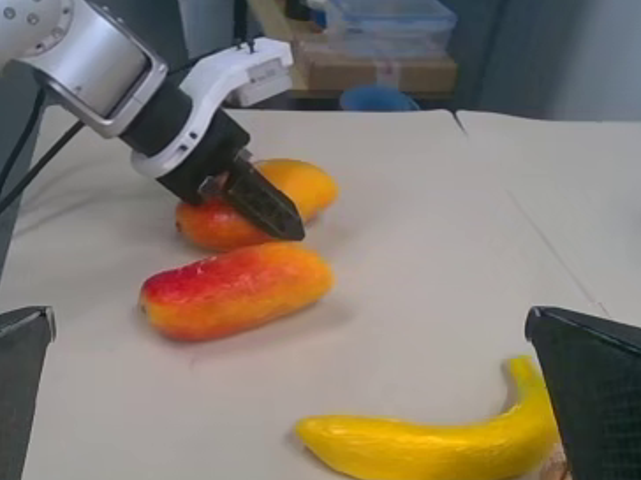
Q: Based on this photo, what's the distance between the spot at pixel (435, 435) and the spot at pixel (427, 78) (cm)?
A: around 96.0 cm
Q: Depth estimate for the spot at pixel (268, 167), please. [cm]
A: around 47.5 cm
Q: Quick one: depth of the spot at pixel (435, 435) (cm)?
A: around 33.3 cm
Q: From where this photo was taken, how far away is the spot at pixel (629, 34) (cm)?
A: around 108.3 cm
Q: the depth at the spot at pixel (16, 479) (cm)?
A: around 8.3 cm
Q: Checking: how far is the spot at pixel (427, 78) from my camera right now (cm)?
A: around 121.3 cm
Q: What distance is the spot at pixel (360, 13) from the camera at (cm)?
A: around 118.5 cm
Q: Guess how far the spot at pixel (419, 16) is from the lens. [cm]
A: around 122.3 cm
